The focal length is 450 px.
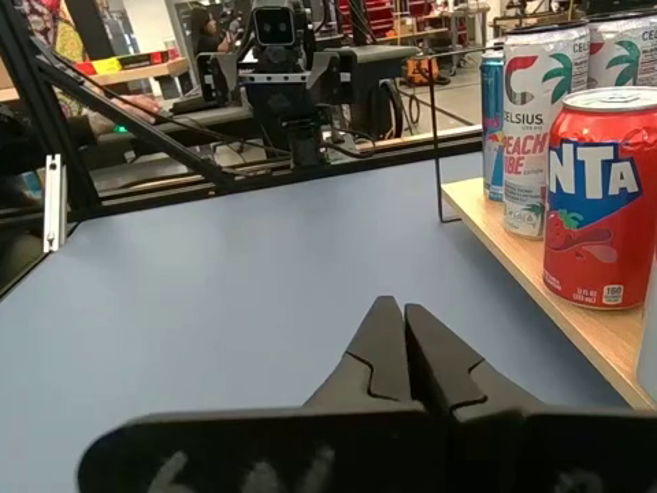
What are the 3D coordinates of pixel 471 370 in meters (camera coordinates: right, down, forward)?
(0.023, 0.020, 0.069)

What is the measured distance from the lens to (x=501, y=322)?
1.049ft

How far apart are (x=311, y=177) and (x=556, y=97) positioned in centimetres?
46.6

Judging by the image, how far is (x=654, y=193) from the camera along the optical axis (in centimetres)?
21.1

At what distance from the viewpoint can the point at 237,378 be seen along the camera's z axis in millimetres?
315

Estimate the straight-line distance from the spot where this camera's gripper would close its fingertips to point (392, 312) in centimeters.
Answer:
1.4

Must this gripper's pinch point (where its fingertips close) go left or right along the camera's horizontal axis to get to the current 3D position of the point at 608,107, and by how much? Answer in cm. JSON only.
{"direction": "right", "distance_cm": 12.0}

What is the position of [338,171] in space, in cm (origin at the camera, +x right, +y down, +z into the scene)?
(1.8, -12.1, 72.2)

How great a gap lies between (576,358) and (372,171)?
48.2cm

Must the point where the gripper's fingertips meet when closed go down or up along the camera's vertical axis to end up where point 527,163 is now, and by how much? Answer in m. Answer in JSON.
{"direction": "up", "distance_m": 0.081}

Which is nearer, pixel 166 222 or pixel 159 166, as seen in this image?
pixel 166 222

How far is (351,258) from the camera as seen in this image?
17.90 inches

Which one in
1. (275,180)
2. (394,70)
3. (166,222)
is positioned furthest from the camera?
(394,70)

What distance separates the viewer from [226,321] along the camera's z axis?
0.389 meters

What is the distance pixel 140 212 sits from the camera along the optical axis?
0.710 meters

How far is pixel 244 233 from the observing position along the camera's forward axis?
0.562 metres

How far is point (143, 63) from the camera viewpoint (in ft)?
8.734

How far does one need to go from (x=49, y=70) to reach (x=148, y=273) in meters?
0.357

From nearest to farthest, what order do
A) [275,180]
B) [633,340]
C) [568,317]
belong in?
[633,340] < [568,317] < [275,180]

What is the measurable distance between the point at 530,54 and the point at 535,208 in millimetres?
112

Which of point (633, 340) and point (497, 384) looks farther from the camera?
point (633, 340)

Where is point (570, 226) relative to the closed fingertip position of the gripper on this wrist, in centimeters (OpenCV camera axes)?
(11.7, -3.0, 13.1)

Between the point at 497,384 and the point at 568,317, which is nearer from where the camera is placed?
the point at 497,384

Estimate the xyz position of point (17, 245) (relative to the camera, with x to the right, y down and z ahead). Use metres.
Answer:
(-0.458, -0.001, 0.684)

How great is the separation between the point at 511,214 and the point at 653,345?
0.178 m

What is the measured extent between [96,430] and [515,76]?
36.7cm

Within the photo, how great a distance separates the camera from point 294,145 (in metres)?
0.720
